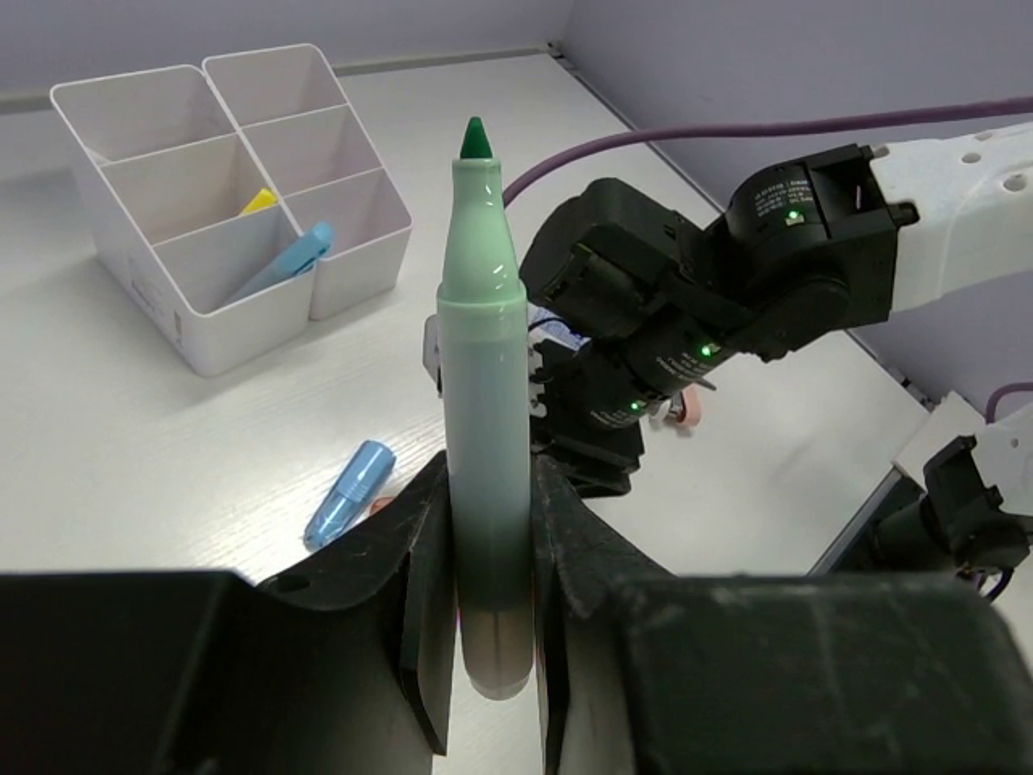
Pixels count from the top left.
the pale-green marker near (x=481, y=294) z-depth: 9.5 cm
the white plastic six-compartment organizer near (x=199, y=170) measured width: 21.4 cm
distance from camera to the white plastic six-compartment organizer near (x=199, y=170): 42.9 cm
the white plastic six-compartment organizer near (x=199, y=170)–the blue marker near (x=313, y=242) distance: 9.8 cm
